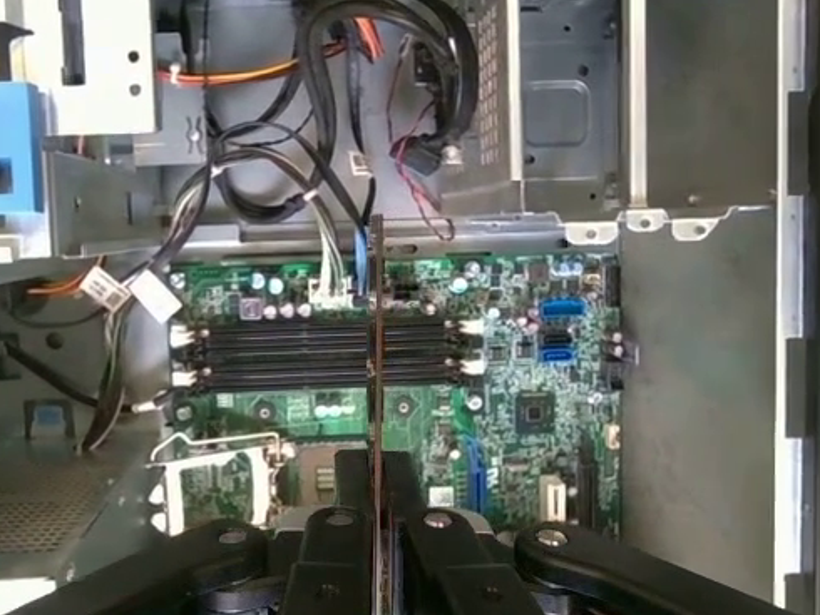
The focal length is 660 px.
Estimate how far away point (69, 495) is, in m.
0.286
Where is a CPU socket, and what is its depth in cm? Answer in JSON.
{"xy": [220, 487], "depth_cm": 36.0}
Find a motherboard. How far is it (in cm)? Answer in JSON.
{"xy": [527, 395], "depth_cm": 35.9}
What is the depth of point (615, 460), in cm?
36.3
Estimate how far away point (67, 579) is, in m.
0.226
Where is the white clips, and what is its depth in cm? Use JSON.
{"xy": [467, 361], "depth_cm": 34.0}
